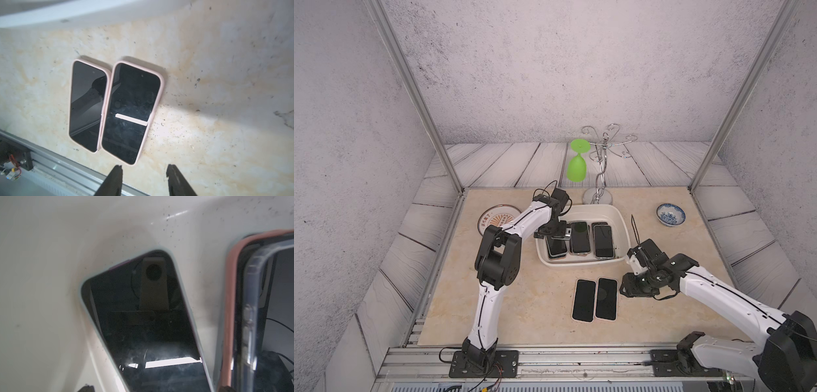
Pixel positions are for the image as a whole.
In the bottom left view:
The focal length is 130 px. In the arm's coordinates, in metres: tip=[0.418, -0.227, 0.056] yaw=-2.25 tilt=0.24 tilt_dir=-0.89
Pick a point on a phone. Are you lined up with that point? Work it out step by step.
Phone: at (143, 332)
Going straight down, the gripper lands at: (149, 360)
Error right in the picture ≈ -0.006 m
Error up in the picture ≈ 0.026 m
Picture right, in the arm's axes = (cos(yaw), sin(yaw)) = (cos(-2.25), sin(-2.25)) = (-0.628, -0.778)
Picture up, in the arm's axes = (-sin(yaw), cos(yaw)) = (0.778, -0.628)
Move = error right * picture right + error up * picture up = -0.006 * (-0.628, -0.778) + 0.026 * (0.778, -0.628) = (0.024, -0.012) m
New position = tip + move = (0.418, -0.227) + (0.024, -0.012) = (0.442, -0.239) m
Length of the move = sqrt(0.024^2 + (-0.012)^2) = 0.027 m
Lined up (within 0.02 m)? 0.027 >= 0.02, so no
